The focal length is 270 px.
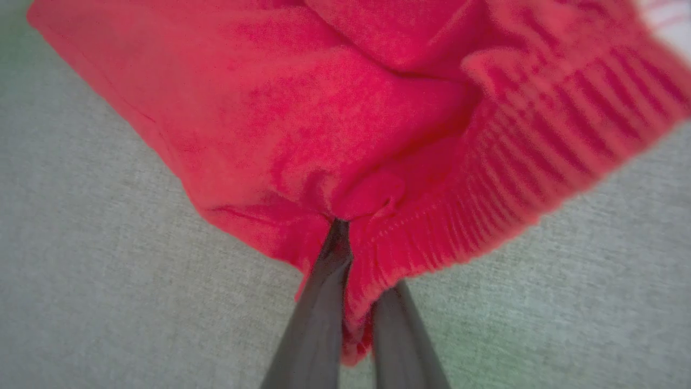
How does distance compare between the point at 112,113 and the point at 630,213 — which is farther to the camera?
the point at 112,113

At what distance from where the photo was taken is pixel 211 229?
0.385 ft

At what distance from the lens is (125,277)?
12.5cm

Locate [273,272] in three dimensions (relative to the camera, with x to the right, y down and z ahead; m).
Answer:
(-0.030, 0.032, 0.110)

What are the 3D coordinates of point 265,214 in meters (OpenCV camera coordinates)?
(-0.031, 0.008, 0.103)

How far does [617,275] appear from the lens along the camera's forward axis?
87 mm

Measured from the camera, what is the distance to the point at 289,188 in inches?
3.69

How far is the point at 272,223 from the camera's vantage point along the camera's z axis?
0.103 metres

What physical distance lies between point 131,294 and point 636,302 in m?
0.203

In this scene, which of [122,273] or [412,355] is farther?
[122,273]

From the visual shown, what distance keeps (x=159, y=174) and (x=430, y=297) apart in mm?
131

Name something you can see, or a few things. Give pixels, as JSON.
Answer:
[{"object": "ribbed red waistband", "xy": [539, 162]}]

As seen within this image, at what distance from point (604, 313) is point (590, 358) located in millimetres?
16

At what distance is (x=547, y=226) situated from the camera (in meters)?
0.092

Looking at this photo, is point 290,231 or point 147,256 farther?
point 147,256

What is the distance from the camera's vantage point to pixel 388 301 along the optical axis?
2.67 inches

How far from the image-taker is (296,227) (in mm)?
102

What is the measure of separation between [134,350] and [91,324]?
30 mm
